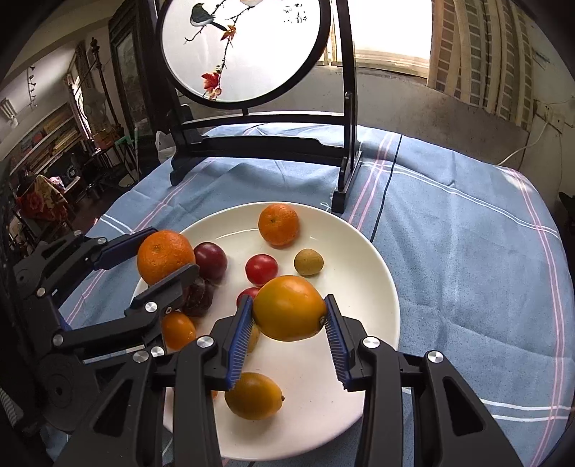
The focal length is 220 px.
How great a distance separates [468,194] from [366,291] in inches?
11.07

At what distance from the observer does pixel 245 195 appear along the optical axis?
33.9 cm

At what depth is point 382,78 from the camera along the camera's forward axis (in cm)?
64.3

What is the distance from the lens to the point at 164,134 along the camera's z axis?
100.0 centimetres

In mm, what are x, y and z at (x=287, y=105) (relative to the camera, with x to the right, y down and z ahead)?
(-7, -685, 938)

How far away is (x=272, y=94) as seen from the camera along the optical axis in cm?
27.0

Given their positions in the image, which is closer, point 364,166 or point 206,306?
point 206,306

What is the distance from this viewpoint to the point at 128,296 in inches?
9.04

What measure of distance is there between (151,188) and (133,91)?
1.414 m

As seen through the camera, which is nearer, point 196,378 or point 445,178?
point 196,378

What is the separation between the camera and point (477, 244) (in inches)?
8.42

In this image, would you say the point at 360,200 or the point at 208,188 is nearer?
the point at 360,200

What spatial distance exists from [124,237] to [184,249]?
1.99 inches

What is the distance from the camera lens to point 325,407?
0.130 m

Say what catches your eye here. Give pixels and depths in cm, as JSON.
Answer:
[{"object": "smooth orange-yellow citrus", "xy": [289, 308], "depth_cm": 10.1}, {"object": "blue striped cloth", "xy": [467, 234], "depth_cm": 22.7}, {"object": "similar citrus", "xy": [253, 395], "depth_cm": 12.1}, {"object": "white plate", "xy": [359, 252], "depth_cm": 20.3}, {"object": "small tan fruit", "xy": [308, 262], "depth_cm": 20.5}, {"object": "red tomatoes", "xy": [261, 268], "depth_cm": 20.1}]

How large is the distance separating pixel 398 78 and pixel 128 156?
2.272 meters

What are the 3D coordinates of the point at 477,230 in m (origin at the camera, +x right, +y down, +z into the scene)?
(0.266, -0.020, 0.227)

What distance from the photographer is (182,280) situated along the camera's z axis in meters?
0.130
